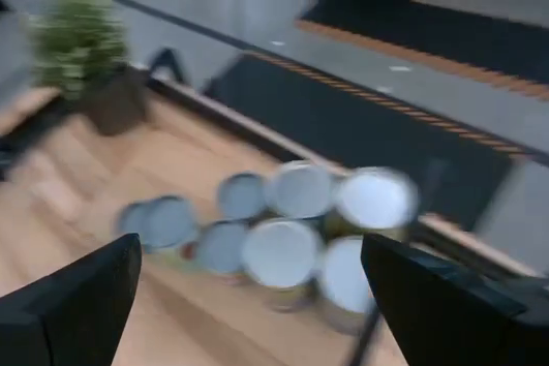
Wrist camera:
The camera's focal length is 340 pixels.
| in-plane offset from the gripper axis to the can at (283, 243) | 43 mm to the right, then 102 mm down. |
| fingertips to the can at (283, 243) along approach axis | 181 mm. |
